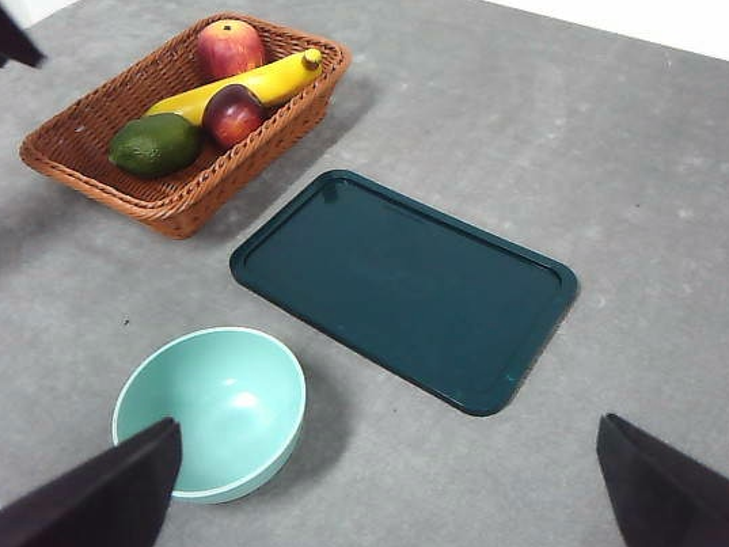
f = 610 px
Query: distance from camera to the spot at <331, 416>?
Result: 44.3 cm.
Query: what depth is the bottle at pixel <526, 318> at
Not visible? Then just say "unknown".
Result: unknown
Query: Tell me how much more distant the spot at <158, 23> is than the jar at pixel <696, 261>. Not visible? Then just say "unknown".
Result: unknown
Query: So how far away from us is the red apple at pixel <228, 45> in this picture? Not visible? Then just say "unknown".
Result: 66.9 cm.
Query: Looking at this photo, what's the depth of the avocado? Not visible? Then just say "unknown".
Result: 59.0 cm.
